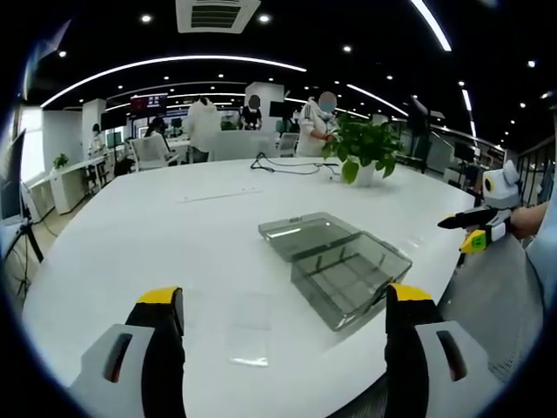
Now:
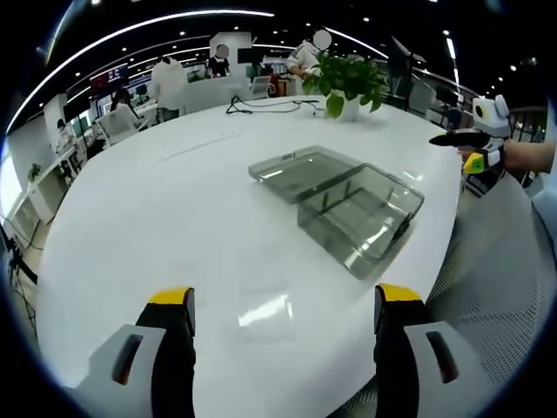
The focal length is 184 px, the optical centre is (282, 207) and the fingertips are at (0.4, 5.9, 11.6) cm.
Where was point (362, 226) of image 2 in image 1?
[349, 288]
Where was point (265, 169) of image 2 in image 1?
[272, 229]
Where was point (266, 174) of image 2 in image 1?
[273, 233]
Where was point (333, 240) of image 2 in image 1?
[316, 298]
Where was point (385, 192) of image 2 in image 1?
[377, 258]
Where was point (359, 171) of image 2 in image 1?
[356, 237]
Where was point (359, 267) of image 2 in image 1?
[335, 322]
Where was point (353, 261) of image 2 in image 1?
[331, 317]
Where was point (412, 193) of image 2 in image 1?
[401, 260]
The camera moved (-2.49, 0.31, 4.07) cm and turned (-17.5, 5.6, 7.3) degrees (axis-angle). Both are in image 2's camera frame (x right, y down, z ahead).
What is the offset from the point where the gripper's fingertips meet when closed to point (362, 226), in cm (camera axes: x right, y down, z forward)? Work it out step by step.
Same point in image 1: (349, 288)
Lens distortion: too large to triangulate
Depth by eye ~ 23.2 cm
Right of the camera ~ 10.8 cm
Down from the camera ~ 2.6 cm
From the fingertips = (right, down, depth) - fingertips = (10.8, 2.6, 23.2) - (0.4, 5.9, 11.6) = (10.4, -3.3, 11.6) cm
Would closing now pinch that exact spot? no
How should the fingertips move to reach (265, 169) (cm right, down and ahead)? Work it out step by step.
Same point in image 1: (272, 229)
Lens distortion: small
Corrected for the turn = (272, 229) rotated by (17.5, -5.6, -7.3) degrees = (253, 175)
Disparity in x = 253 - 265 = -12 px
Pixels from centre = 253 - 282 = -29 px
Depth = (focal length * move right - pixels from centre * move ahead) / disparity = (184 * (-2.49) - (-29) * 4.07) / (-12) = (-458.16 - (-118.03)) / (-12) = -340.13 / (-12) = 28.3 cm
Right of the camera ~ -2.8 cm
Down from the camera ~ -6.0 cm
From the fingertips = (right, down, depth) - fingertips = (-2.8, -6.0, 28.3) - (0.4, 5.9, 11.6) = (-3.2, -11.9, 16.7) cm
Would closing now pinch that exact spot? no
